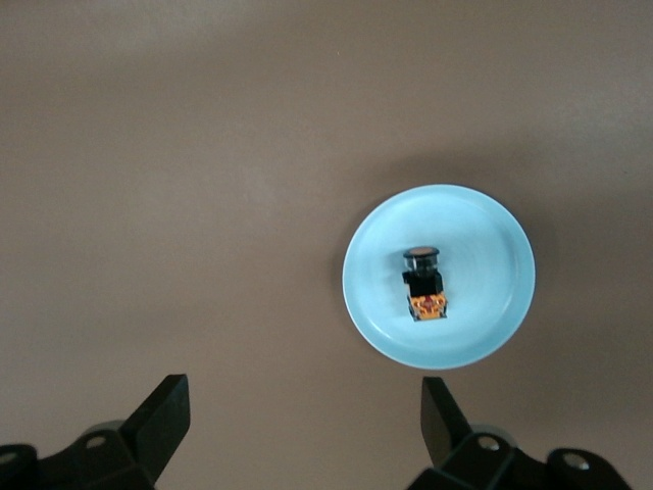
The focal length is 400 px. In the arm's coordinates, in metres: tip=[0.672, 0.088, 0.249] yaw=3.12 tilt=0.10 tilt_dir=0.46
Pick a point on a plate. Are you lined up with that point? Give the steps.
Plate: pixel (489, 305)
Where the gripper would land: (342, 275)
Gap right in the picture ≈ 0.150 m
Gap up in the picture ≈ -0.030 m
Picture right, in the arm's axes = (cos(yaw), sin(yaw)) = (cos(3.12), sin(3.12)) = (-1.000, 0.022)
Picture up, in the arm's axes = (-sin(yaw), cos(yaw)) = (-0.022, -1.000)
Move = gap right × picture right + gap up × picture up = 0.150 × (-1.000, 0.022) + (-0.030) × (-0.022, -1.000) = (-0.149, 0.033) m
New position = tip + move = (0.672, 0.088) + (-0.149, 0.033) = (0.523, 0.121) m
Distance to move = √((-0.149)² + 0.033²) = 0.153 m
Lined up (within 0.02 m)? 0.153 ≥ 0.02, so no
